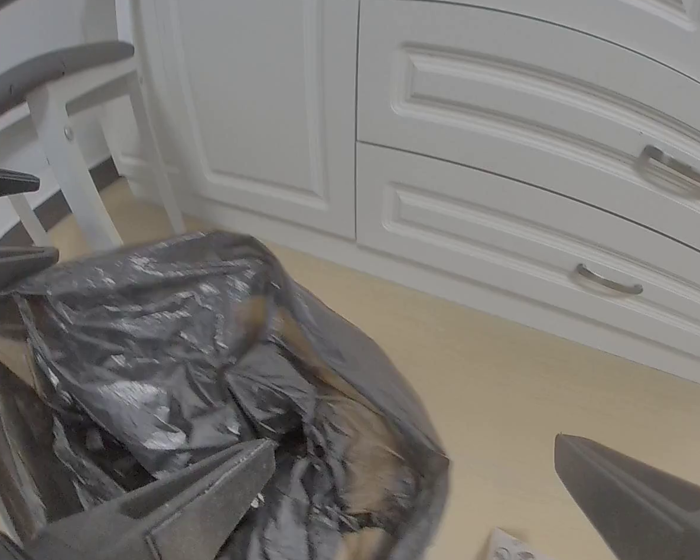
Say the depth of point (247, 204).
Roughly 60.6 cm.
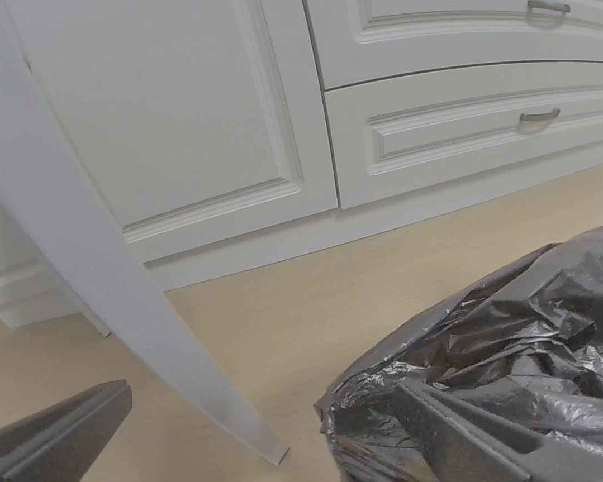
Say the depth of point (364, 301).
Roughly 41.7 cm.
